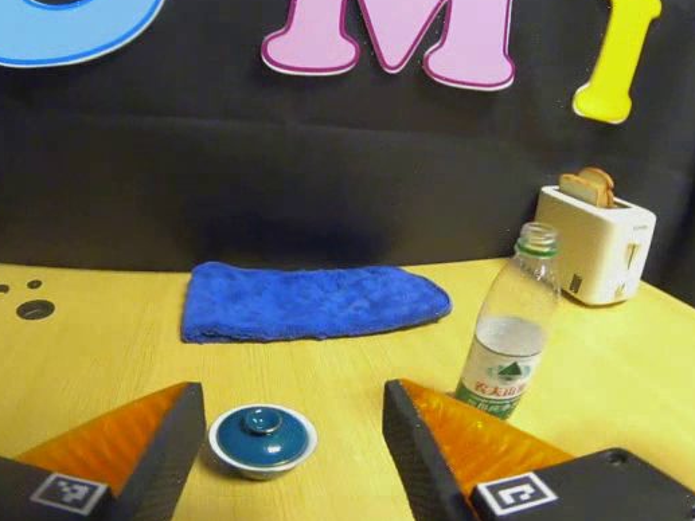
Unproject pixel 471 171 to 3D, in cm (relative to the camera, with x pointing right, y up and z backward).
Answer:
(18.8, 14.5, -61.4)

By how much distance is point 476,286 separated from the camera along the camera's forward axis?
670 millimetres

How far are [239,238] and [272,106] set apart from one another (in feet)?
0.690

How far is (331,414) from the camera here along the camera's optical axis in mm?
390

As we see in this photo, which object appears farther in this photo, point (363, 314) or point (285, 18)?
point (363, 314)

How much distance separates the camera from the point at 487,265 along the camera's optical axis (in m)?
0.741

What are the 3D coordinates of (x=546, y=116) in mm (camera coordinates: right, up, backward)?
(324, 242, -596)

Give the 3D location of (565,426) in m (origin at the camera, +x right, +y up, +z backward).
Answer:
(0.226, -0.199, -0.372)

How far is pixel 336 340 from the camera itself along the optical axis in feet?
1.677

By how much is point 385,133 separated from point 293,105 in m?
0.130

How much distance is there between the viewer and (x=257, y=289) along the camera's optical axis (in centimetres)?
55.9

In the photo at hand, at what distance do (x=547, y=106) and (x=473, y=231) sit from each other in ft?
0.851

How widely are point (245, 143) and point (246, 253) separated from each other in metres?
0.185

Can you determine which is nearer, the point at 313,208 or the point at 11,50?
the point at 11,50

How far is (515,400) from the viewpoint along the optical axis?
1.082ft

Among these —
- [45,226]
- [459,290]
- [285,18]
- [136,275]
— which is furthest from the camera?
[459,290]

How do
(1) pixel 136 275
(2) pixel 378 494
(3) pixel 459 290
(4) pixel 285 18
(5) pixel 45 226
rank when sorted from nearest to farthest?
1. (2) pixel 378 494
2. (4) pixel 285 18
3. (5) pixel 45 226
4. (1) pixel 136 275
5. (3) pixel 459 290

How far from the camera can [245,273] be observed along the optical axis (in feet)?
1.924

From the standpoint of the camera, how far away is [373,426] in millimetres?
378

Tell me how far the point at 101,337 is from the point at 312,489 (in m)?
0.314

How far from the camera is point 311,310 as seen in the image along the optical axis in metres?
0.532

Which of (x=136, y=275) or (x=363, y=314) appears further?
(x=136, y=275)

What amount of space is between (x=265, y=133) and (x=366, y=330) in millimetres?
299
